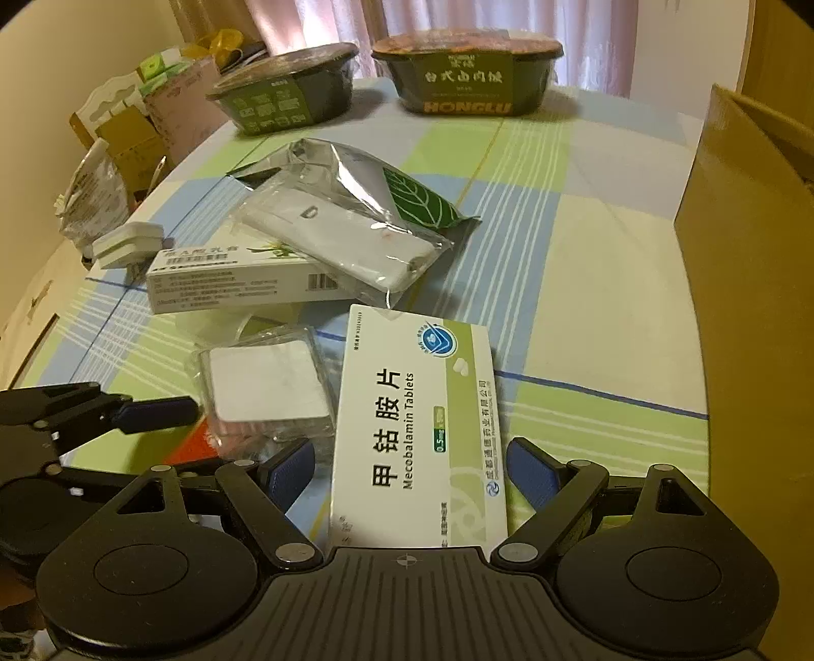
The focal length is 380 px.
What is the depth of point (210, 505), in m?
0.075
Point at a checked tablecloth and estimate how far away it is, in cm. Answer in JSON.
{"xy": [585, 265], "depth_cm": 22.9}
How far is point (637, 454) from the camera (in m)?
0.161
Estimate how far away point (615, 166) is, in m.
0.285
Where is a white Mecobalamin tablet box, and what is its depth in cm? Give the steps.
Location: (423, 432)
Endpoints: (336, 425), (499, 432)
Size in the image = √((499 - 336)² + (432 - 425)²) = 163 px
Physical size ≈ 6.9 cm
Distance = focal length · physical size / size in the image = 380 · 6.9 / 163 = 16.1 cm
